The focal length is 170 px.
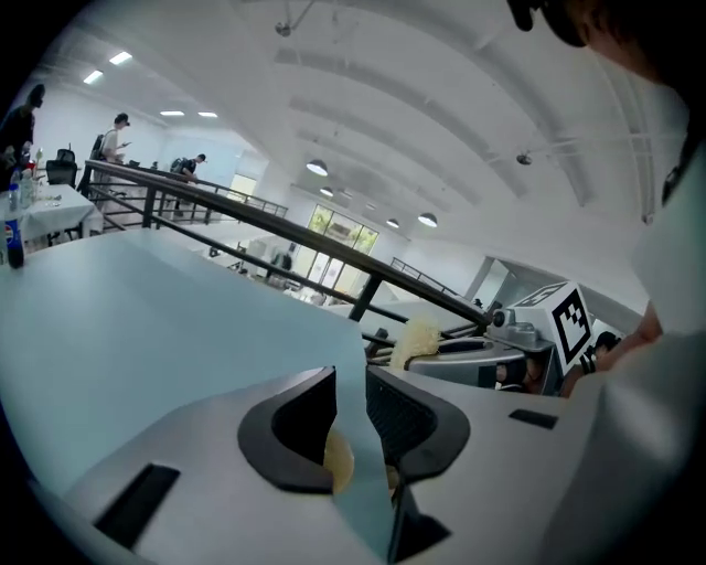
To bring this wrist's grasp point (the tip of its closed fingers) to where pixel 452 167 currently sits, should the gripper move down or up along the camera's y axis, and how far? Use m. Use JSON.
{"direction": "up", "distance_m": 2.705}

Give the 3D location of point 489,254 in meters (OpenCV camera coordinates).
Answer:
(3.375, -0.712, 3.343)

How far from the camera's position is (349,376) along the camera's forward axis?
41.7 centimetres

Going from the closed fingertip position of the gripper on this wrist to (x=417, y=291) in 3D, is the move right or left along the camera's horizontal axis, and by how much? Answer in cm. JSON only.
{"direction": "right", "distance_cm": 34.1}

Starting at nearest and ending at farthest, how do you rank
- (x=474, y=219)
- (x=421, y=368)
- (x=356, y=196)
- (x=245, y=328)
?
(x=421, y=368), (x=245, y=328), (x=474, y=219), (x=356, y=196)

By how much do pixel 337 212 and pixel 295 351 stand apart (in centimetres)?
663.8

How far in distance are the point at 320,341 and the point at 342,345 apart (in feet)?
0.25

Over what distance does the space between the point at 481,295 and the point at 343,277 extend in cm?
521.0

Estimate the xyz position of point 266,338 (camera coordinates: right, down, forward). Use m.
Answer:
(-0.226, 0.148, 0.411)

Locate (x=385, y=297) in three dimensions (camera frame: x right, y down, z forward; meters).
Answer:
(1.183, 0.468, 5.534)

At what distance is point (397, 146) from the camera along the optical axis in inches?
125.74

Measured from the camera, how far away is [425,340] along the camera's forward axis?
0.448ft

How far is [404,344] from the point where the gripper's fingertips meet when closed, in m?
0.06

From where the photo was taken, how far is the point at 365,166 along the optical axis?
444.5cm

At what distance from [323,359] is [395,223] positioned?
6.50m

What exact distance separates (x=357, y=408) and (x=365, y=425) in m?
0.04

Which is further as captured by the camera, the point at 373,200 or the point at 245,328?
the point at 373,200

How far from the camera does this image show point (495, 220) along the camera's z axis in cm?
330.1

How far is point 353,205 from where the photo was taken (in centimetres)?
608.1

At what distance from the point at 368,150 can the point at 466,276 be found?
4209 millimetres

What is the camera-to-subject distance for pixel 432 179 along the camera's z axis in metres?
3.75

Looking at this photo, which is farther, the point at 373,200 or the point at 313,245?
the point at 373,200

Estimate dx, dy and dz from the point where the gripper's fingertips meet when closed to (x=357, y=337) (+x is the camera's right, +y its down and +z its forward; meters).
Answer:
(0.021, 0.151, 0.509)

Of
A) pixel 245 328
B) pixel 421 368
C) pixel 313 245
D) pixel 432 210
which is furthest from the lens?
pixel 432 210

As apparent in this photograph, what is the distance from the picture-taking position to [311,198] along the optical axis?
20.268 ft

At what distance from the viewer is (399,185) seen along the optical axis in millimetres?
4743

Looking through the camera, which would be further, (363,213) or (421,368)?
(363,213)
